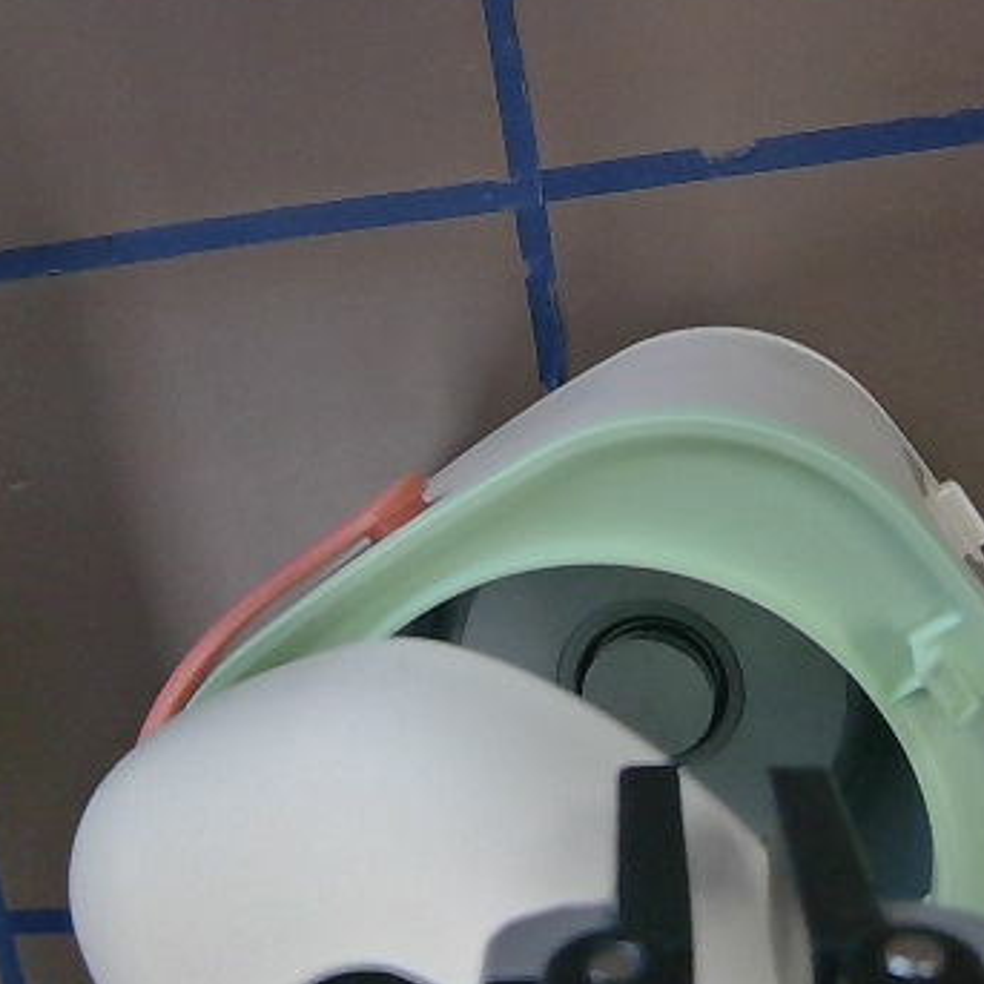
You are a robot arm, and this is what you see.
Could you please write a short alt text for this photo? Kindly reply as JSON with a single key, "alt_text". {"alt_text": "Wrist-camera view of a gripper above an open white and pale green appliance with a dark round interior, on a brown surface marked with blue tape."}
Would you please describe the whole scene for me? The view looks down on an open appliance with a white body, a pale green rim, a coral-coloured strip along one side and a dark round cavity inside. A smooth white rounded part and the black fingers of a gripper cover some of it in the foreground. It all sits against a brownish surface marked with crossing lines of blue tape.
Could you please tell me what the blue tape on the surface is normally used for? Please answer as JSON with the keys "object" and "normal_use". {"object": "blue tape", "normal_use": "masking off edges when painting, or marking out lines and areas on a surface"}
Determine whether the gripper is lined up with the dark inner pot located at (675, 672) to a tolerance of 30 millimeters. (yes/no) no
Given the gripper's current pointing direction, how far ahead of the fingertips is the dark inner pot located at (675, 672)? about 224 millimeters
